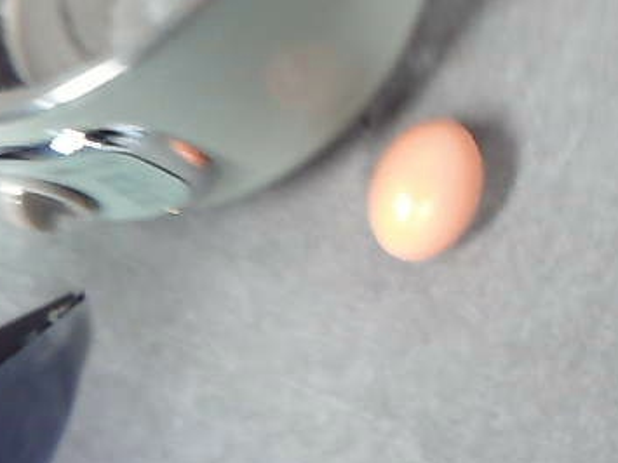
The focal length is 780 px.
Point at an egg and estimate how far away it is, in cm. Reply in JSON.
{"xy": [427, 178], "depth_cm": 30.3}
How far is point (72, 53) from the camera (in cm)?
38.2
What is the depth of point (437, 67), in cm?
35.5
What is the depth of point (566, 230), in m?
0.32
